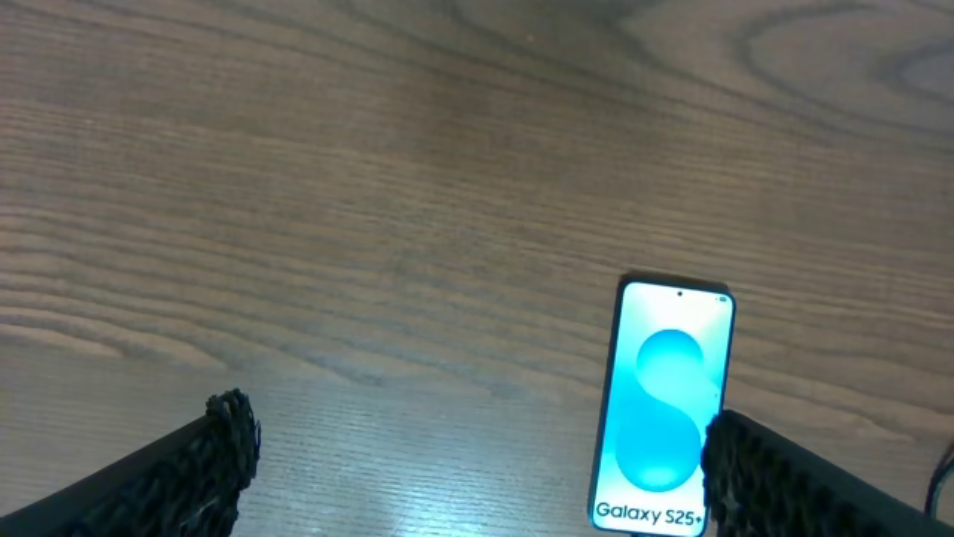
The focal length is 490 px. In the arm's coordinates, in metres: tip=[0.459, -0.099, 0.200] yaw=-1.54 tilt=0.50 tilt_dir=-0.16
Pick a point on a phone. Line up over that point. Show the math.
Phone: pixel (671, 343)
Where the gripper would land: (443, 336)
Gap right in the picture ≈ 0.143 m
Gap up in the picture ≈ -0.003 m
Picture right, in the arm's axes = (cos(yaw), sin(yaw)) = (cos(-1.54), sin(-1.54)) = (0.031, -1.000)
Picture up, in the arm's axes = (-sin(yaw), cos(yaw)) = (1.000, 0.031)
Move = gap right × picture right + gap up × picture up = 0.143 × (0.031, -1.000) + (-0.003) × (1.000, 0.031) = (0.001, -0.143) m
Target = tip + move = (0.459, -0.099) + (0.001, -0.143) = (0.460, -0.242) m
Length of the move = √(0.001² + (-0.143)²) = 0.143 m
Lined up already (within 0.02 m)? 0.143 ≥ 0.02, so no
